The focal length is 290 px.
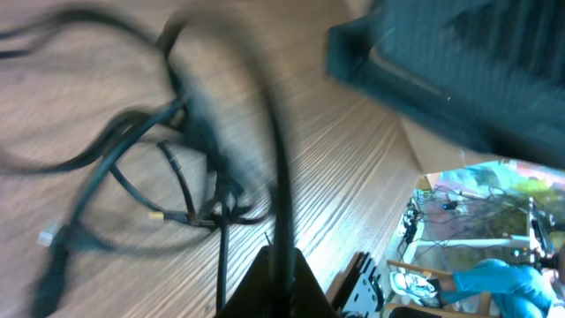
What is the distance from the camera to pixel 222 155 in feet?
1.234

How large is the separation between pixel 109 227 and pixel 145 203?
4.0 cm

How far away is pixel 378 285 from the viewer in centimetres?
49.7

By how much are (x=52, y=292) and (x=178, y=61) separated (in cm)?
27.3

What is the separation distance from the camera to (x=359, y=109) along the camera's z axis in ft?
2.082

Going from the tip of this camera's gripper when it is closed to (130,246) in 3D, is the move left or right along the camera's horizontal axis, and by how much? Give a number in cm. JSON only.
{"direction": "left", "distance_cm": 15.1}

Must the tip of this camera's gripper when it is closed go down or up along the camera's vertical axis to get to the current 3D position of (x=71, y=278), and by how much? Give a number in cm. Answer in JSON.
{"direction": "down", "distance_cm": 7.0}

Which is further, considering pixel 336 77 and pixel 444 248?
pixel 444 248

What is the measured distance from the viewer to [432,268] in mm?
2054

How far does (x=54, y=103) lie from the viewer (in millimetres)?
265

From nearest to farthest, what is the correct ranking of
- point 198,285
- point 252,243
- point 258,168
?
1. point 198,285
2. point 252,243
3. point 258,168

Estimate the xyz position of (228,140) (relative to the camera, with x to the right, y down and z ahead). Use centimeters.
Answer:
(-7.4, -2.6, 38.6)

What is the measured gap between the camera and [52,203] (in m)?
0.249

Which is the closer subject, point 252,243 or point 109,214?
point 109,214

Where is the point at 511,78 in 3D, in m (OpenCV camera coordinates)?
(0.049, -0.018, 0.061)

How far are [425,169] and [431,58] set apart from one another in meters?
0.811

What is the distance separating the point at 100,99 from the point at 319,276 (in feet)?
1.245

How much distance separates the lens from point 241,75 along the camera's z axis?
1.394 ft

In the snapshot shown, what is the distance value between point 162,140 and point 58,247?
0.460 ft

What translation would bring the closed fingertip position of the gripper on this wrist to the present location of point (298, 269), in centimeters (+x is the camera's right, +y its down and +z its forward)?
(0.5, -0.5, -2.0)

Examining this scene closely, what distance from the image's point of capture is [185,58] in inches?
14.49

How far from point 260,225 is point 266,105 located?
0.182 metres

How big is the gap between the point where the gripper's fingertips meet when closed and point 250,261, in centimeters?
29.5

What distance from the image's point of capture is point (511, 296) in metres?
1.285

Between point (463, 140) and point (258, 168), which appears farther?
point (258, 168)

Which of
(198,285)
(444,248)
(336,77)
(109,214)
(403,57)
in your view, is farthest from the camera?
(444,248)

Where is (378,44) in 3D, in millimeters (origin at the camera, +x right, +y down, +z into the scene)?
(21, -26, 64)
